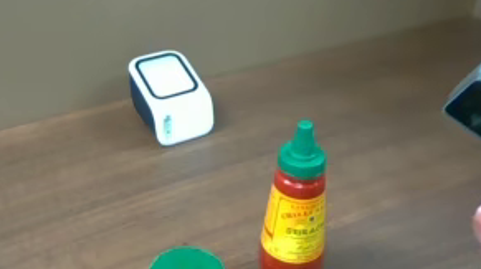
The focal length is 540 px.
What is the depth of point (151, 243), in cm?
58.4
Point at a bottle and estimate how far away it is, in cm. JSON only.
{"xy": [295, 221], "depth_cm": 47.1}
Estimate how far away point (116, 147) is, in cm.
74.0
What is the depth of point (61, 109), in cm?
81.8
